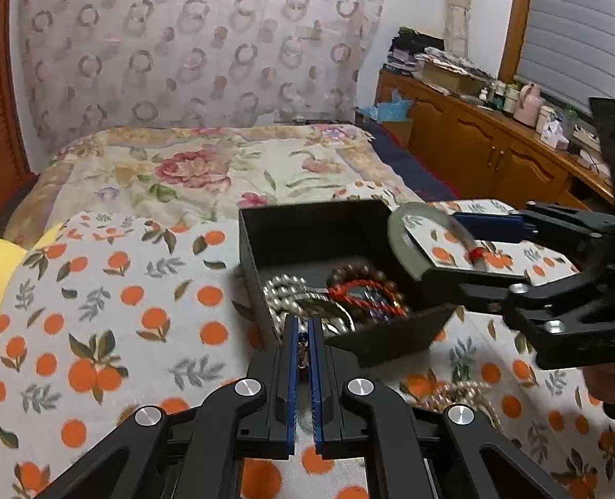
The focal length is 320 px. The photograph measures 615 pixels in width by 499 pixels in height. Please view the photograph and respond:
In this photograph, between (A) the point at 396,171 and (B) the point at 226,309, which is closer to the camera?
(B) the point at 226,309

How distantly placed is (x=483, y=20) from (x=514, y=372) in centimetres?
226.8

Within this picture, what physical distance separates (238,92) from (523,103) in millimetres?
1696

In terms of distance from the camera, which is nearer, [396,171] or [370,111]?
[396,171]

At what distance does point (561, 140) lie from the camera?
1.072 metres

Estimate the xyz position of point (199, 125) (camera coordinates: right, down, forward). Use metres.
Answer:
(-0.694, -0.796, 1.866)

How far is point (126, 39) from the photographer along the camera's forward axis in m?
1.331

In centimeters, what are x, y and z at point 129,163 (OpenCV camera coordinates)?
(-61.6, -29.8, 96.3)

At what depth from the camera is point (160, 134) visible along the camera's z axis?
116.0 centimetres

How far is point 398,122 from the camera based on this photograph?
1.777 metres

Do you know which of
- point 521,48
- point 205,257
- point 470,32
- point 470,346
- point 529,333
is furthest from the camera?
point 470,32

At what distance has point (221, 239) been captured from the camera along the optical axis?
0.302 m

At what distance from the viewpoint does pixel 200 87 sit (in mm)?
1710

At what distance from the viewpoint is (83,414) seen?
15.1cm

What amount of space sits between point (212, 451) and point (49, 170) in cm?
119.5

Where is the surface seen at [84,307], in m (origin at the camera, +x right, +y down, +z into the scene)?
(-0.183, 0.049, 0.215)

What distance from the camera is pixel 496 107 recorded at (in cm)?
152.0

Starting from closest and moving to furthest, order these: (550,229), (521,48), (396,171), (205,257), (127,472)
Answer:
(127,472) → (550,229) → (205,257) → (396,171) → (521,48)

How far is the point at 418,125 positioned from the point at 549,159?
2.977ft

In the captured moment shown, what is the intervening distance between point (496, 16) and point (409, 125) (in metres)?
1.023

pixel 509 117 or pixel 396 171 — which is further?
pixel 509 117

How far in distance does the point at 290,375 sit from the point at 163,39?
2.011m

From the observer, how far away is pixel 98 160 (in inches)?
35.68
